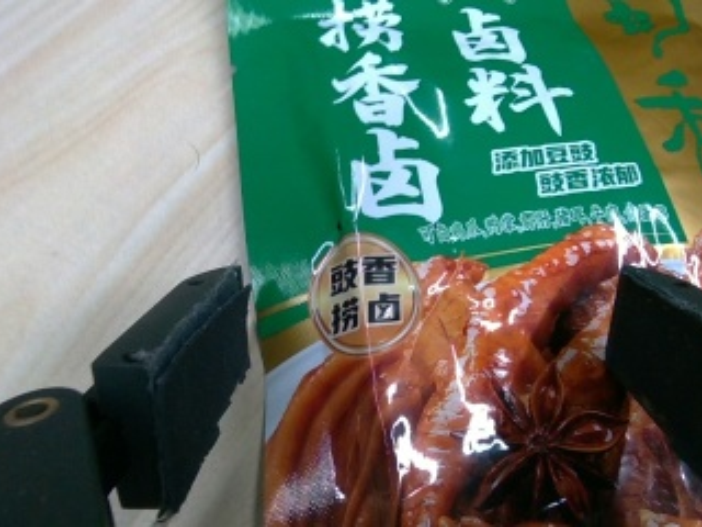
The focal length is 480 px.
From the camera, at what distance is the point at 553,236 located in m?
0.105

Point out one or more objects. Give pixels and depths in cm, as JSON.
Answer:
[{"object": "pouch", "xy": [470, 330], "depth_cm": 9.6}]

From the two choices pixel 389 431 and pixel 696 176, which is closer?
pixel 389 431

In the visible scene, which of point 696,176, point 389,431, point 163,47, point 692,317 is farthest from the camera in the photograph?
point 163,47

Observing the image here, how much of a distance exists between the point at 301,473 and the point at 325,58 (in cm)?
10.2

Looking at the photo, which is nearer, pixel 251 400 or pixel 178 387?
pixel 178 387

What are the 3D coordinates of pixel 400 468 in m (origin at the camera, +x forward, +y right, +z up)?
(0.087, 0.009, -0.038)

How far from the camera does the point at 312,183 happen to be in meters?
0.113

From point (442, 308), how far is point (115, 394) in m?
0.061

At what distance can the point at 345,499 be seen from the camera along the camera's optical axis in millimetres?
88

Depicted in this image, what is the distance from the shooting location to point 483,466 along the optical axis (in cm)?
8.7

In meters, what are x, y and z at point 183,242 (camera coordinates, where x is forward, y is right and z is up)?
(0.118, -0.040, 0.005)

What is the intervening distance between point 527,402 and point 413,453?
0.97 inches

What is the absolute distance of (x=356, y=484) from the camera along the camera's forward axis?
0.288ft

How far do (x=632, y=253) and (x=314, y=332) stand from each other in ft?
0.242

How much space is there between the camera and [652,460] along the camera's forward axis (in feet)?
0.255

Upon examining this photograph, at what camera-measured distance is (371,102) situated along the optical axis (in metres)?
0.121

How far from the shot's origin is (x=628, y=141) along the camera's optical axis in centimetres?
11.7
